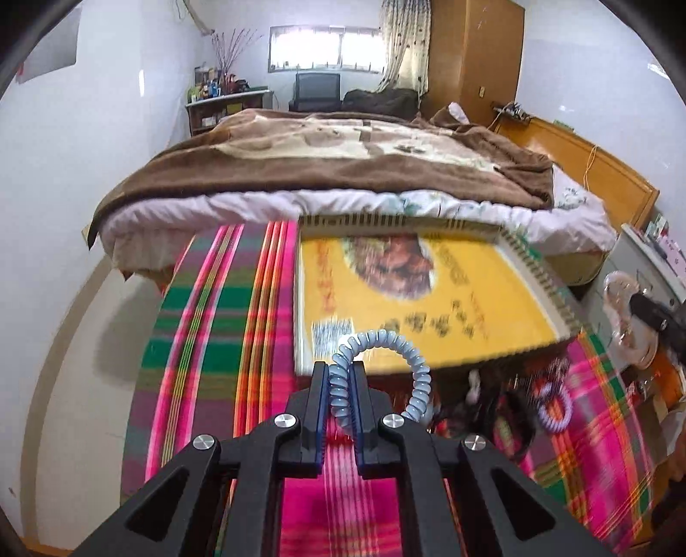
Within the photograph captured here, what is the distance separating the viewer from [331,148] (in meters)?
0.87

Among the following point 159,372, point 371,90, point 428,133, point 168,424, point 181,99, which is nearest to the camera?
point 168,424

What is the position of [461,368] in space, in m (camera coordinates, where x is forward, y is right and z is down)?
(0.202, 0.102, 0.076)

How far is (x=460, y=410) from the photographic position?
0.621ft

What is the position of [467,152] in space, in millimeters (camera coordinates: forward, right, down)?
(1223, 679, -706)

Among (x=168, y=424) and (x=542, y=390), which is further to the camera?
(x=542, y=390)

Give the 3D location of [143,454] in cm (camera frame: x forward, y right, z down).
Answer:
(13.3, -16.3, 13.9)

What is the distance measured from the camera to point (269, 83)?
2.02 meters

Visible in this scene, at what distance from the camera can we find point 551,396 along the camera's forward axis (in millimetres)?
192

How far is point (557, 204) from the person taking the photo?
822mm

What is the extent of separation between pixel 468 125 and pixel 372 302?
6.113 feet

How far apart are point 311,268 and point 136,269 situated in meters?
0.54

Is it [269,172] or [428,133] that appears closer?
[269,172]

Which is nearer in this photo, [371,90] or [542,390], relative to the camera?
[542,390]

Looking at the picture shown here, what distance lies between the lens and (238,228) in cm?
37.4

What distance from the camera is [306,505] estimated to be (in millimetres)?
130

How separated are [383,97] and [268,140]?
5.927ft

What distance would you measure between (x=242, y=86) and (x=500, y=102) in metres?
2.26

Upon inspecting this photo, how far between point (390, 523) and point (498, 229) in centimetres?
42.7

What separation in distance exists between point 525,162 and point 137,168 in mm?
2260

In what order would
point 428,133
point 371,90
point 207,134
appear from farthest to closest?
point 371,90, point 428,133, point 207,134

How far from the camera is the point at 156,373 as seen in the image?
7.53 inches

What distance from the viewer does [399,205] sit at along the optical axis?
0.58 m
